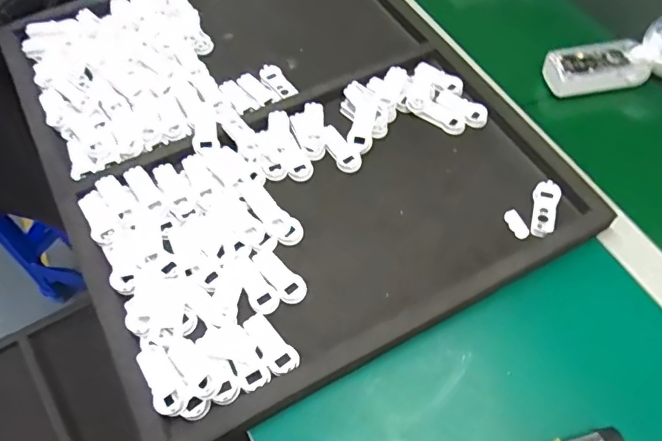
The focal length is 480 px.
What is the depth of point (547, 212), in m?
0.445
